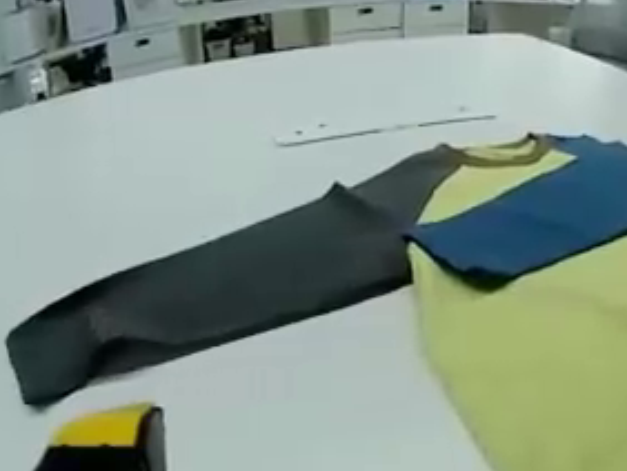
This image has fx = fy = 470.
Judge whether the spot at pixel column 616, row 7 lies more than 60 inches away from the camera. Yes.
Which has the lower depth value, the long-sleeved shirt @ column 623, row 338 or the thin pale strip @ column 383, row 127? long-sleeved shirt
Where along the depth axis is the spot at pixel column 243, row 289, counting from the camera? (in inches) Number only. 12.8
